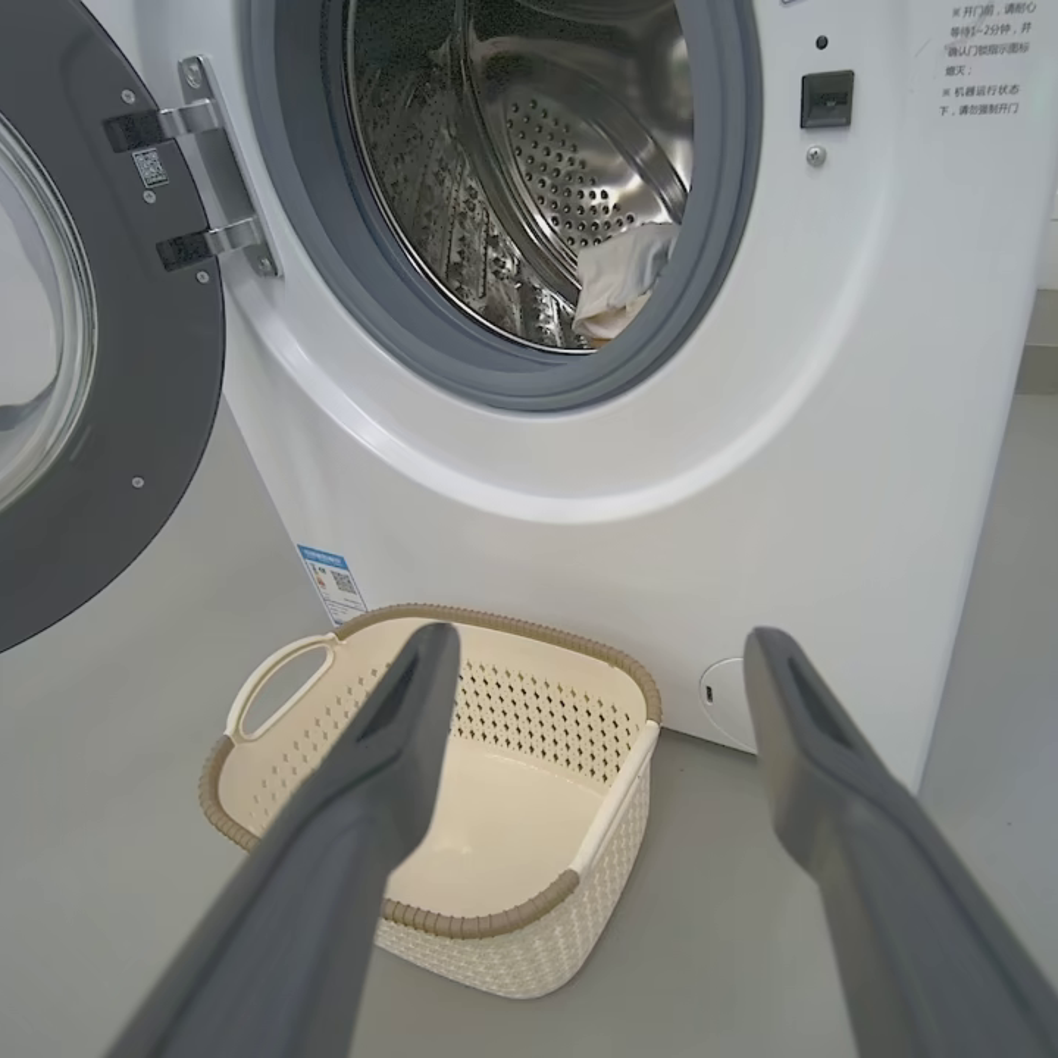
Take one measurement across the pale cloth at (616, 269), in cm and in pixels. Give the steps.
Physical size ≈ 8.7 cm
Edges: (582, 332), (641, 223)
Apparent size = √((641 − 582)² + (332 − 223)²) = 124 px
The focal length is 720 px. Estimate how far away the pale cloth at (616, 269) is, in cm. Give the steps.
Distance from the camera = focal length × physical size / apparent size = 720 × 8.7 / 124 = 50.5 cm
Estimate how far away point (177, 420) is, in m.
0.478
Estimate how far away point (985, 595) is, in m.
0.636
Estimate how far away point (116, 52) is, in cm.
40.1
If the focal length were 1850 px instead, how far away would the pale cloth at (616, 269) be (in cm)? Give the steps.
Distance from the camera = focal length × physical size / apparent size = 1850 × 8.7 / 124 = 129.8 cm
